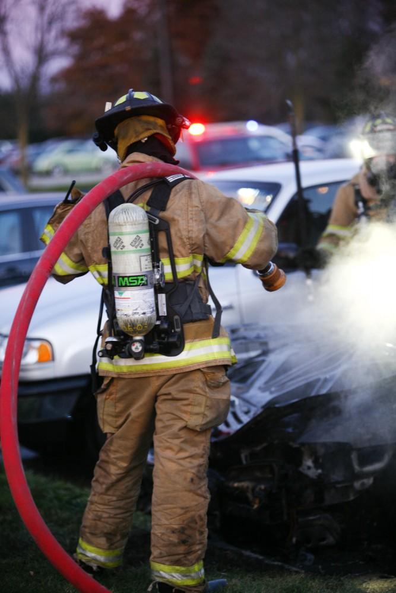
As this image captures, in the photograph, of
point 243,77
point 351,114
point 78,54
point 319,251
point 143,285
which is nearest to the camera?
point 143,285

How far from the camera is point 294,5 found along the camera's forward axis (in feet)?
77.1

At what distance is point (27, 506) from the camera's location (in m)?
2.74

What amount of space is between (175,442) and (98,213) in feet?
3.13

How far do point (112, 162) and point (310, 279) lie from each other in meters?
24.0

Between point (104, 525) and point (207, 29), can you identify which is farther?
point (207, 29)

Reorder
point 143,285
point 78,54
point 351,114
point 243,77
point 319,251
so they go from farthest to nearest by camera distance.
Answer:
1. point 243,77
2. point 78,54
3. point 351,114
4. point 319,251
5. point 143,285

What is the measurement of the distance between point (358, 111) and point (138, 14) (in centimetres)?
2297

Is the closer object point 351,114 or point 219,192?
point 219,192

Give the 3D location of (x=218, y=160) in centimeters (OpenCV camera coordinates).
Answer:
(29, -194, 1138)

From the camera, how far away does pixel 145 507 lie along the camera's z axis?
4.54 m

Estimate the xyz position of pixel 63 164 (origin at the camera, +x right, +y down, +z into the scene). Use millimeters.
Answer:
(-5143, -5063, 30688)

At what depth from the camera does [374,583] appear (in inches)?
133

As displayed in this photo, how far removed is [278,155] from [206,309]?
7501 mm

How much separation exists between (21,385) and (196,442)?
2.06 metres

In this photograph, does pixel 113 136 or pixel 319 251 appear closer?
pixel 113 136

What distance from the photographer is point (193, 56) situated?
2953 cm

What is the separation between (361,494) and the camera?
3.63m

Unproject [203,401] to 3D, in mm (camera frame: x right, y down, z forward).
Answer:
(21, 407, 3109)

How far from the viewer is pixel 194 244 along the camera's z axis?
3.11 meters

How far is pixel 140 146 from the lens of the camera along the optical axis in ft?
10.9

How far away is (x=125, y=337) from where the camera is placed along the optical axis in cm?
317

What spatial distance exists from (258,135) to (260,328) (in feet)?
22.6
